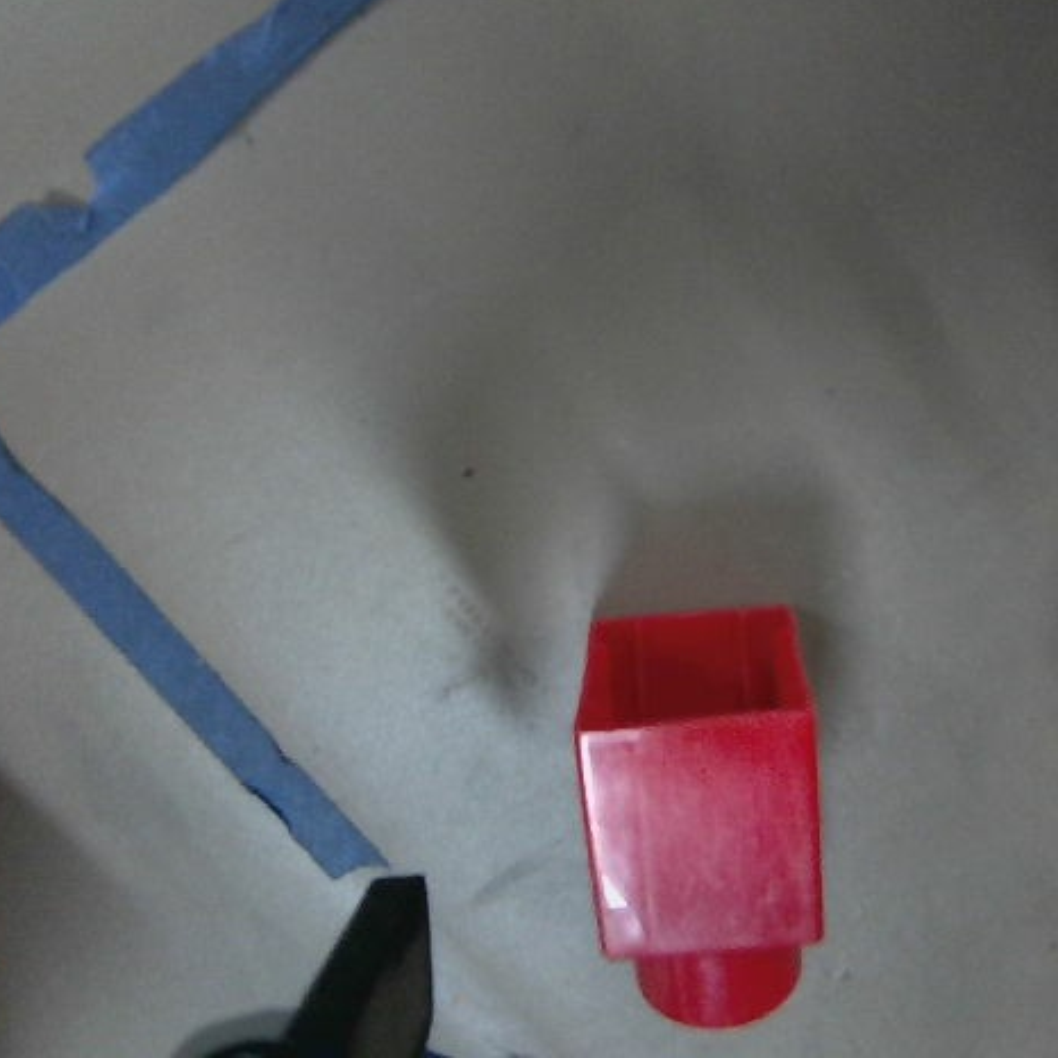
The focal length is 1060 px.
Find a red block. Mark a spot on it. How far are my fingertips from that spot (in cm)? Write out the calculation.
Where the fingertips would meet: at (743, 893), depth ≈ 16.0 cm
Red block: at (698, 718), depth ≈ 13.4 cm
Ahead = object depth - fingertip depth = 13.4 - 16.0 = -2.6 cm
Right of the fingertips ≈ -0.8 cm
Down from the fingertips ≈ -3.2 cm
Straight-line distance = sqrt(ahead^2 + right^2 + down^2) = sqrt((-2.6)^2 + (-0.8)^2 + (-3.2)^2) = 4.2 cm
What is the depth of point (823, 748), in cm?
17.0
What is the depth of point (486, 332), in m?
0.147
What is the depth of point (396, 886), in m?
0.140
